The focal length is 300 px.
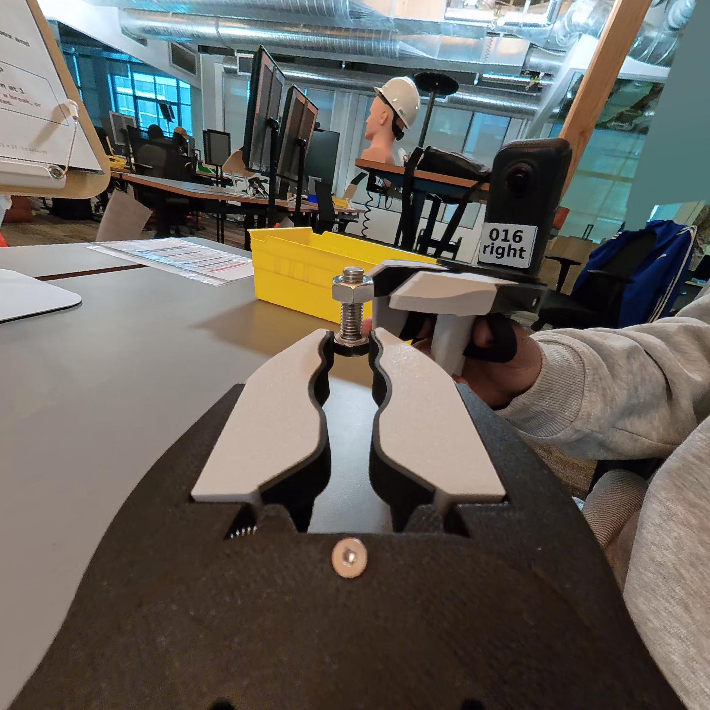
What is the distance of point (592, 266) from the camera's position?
2071mm

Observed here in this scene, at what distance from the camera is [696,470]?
189 mm

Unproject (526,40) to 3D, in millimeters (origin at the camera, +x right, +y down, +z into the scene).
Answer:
(1881, -3462, 3275)

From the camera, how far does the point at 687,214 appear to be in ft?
10.032

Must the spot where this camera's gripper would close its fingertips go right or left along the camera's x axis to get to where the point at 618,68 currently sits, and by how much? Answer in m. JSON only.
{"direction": "right", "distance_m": 1.703}

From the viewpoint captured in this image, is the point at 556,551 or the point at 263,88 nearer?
the point at 556,551

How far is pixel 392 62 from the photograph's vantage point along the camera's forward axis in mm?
4221

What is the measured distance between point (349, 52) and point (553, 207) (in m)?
5.706

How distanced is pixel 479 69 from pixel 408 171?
3959mm

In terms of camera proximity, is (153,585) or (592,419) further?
(592,419)

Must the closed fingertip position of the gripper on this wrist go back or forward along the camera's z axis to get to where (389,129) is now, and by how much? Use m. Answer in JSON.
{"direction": "forward", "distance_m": 1.392}

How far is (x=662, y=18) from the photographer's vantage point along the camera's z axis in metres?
2.392

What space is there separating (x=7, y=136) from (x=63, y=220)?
180.86 inches

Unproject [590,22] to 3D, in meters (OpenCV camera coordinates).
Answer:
(2.087, -2.957, 2.646)

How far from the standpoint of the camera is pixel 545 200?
0.639ft

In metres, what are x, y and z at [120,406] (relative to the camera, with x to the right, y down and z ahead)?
(-0.182, 0.040, 0.231)

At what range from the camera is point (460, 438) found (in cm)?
7.6

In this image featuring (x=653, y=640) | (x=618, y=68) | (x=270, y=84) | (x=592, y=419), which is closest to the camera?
(x=653, y=640)

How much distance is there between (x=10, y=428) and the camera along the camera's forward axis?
7.73 inches

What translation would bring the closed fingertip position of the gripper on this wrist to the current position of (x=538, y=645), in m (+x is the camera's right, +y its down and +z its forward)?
(0.027, 0.049, -0.103)

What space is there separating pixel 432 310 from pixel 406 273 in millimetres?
37

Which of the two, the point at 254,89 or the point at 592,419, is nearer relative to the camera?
the point at 592,419

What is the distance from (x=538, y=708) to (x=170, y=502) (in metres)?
0.067

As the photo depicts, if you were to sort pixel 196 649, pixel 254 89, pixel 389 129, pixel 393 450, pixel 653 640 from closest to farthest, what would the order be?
pixel 196 649 < pixel 393 450 < pixel 653 640 < pixel 254 89 < pixel 389 129

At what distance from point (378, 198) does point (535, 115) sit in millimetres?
2707

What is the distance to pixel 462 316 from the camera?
0.153 meters

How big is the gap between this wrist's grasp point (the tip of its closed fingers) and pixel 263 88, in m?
1.169
